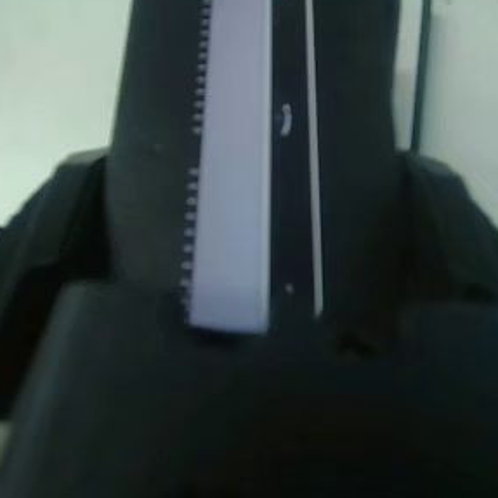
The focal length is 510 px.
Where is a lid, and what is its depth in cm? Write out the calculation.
Pixel: (255, 113)
Edges: (117, 113), (393, 130)
Apparent size = √((393 − 117)² + (130 − 113)²) = 277 px
Physical size ≈ 5.3 cm
Depth = focal length × physical size ÷ apparent size = 510 × 5.3 ÷ 277 = 9.8 cm
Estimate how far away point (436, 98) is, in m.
0.181
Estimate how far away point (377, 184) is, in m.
0.095
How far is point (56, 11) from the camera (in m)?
0.194
